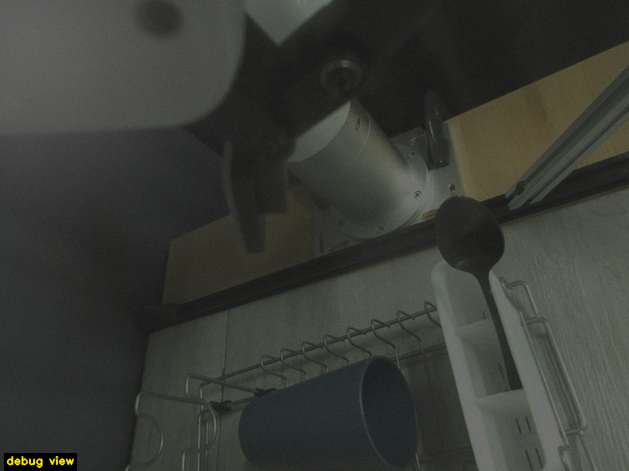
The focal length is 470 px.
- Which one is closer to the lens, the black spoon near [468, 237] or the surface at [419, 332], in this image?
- The black spoon near [468, 237]
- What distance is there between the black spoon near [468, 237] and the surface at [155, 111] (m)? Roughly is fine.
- ~0.25 meters
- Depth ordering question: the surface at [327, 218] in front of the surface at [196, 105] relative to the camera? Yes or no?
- No
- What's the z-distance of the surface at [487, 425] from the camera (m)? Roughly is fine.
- ~0.32 meters
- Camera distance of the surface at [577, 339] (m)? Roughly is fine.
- ~0.39 meters
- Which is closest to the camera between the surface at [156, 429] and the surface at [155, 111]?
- The surface at [155, 111]
